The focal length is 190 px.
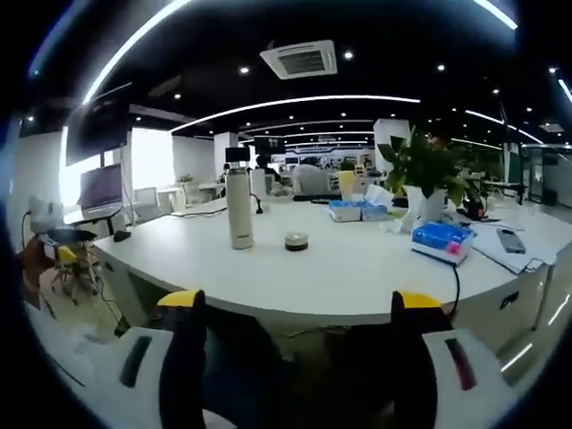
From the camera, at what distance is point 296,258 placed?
0.416m

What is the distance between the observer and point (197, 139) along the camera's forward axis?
5.388 meters

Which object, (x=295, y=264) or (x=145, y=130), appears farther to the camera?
(x=145, y=130)

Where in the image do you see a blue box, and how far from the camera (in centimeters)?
[441, 239], 31.7 centimeters

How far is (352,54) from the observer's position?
2.211 metres

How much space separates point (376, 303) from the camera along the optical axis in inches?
9.38

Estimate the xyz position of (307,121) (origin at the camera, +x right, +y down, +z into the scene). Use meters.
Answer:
(0.340, -2.587, 5.166)

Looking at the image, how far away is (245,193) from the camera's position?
1.510ft

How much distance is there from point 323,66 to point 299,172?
1745mm

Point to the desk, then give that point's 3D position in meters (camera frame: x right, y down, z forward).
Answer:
(358, 268), at (0.124, 0.119, 0.348)

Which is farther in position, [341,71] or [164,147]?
[164,147]

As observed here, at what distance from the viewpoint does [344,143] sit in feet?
16.823

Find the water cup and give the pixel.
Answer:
(239, 208)

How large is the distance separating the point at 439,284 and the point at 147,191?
147.32 inches

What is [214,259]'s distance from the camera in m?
0.411

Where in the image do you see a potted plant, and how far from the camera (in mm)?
(424,174), 477 mm

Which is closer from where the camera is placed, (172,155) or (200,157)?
(172,155)

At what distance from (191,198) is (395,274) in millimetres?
3831

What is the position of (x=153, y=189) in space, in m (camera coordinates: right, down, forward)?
(-2.548, -0.331, 2.642)

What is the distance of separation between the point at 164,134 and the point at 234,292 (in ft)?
19.757

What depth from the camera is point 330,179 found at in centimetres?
249.9
